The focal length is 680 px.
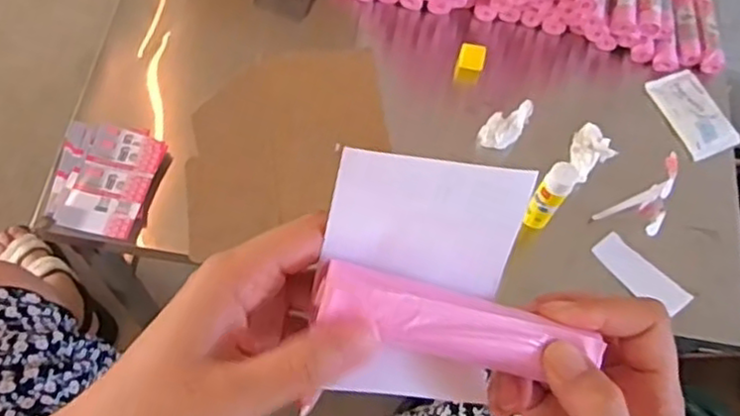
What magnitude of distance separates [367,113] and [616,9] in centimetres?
35.7

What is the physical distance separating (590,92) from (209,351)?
809 millimetres

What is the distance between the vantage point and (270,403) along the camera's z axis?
0.25 meters

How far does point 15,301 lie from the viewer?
2.114 feet

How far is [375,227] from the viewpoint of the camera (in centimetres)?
26.9

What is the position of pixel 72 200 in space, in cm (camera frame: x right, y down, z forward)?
(-31.7, -0.8, 72.6)

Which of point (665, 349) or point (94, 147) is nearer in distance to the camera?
point (665, 349)

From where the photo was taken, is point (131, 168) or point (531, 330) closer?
point (531, 330)

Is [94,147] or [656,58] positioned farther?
[656,58]

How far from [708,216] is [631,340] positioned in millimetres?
636

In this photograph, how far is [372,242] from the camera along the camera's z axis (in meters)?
0.27

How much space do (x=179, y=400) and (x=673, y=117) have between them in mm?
802

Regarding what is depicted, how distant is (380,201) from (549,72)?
78.0 centimetres

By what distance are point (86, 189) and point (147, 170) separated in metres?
0.07

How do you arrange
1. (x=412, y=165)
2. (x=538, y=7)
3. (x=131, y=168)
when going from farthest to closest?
(x=538, y=7), (x=131, y=168), (x=412, y=165)

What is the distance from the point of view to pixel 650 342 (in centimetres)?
28.4

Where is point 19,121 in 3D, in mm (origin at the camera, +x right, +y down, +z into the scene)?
(-698, -173, 1354)

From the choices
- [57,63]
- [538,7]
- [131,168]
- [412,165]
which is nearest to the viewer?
[412,165]

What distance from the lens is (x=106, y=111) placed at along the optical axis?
84.9 centimetres

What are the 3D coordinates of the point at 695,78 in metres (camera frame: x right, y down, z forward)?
(0.440, -0.175, 0.917)

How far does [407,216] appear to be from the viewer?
0.27 metres

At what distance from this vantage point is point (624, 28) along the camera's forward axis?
34.70 inches

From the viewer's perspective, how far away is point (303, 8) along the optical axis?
0.93 m
